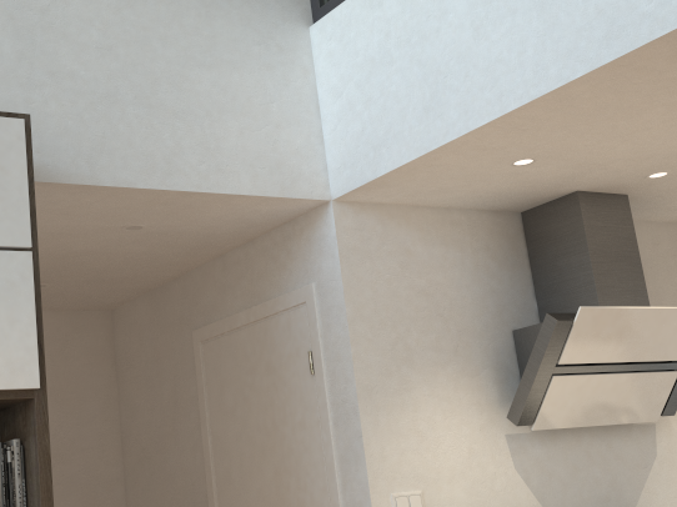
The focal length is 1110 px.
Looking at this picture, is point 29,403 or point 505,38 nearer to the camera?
point 29,403

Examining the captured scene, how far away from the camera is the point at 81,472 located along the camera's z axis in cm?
537

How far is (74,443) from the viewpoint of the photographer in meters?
5.39

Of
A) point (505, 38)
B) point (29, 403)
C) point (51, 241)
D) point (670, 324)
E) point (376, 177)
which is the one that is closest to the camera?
point (29, 403)

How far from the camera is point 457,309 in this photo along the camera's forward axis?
435cm

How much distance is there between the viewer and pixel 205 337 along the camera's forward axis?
4849 millimetres

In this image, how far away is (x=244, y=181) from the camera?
392 centimetres

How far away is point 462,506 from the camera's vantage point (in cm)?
412

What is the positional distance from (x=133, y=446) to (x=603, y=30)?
329 cm

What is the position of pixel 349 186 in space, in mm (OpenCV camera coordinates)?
(36, -243, 4040)

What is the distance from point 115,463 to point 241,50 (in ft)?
7.96

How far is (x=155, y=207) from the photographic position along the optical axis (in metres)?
3.92

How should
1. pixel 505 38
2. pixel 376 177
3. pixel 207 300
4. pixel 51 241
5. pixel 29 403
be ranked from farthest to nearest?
1. pixel 207 300
2. pixel 51 241
3. pixel 376 177
4. pixel 505 38
5. pixel 29 403

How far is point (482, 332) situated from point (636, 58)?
5.14 feet

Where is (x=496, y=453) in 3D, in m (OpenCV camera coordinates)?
(0.59, 0.75, 4.28)

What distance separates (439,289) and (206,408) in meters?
1.21

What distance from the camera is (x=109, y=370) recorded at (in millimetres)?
5594

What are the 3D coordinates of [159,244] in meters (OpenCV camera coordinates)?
(-0.72, -0.04, 4.44)

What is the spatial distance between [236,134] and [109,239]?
72 cm

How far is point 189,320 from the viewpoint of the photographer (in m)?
4.99

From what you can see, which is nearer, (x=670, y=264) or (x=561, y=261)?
(x=561, y=261)

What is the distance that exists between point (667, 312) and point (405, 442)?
1188 millimetres

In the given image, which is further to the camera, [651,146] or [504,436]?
[504,436]
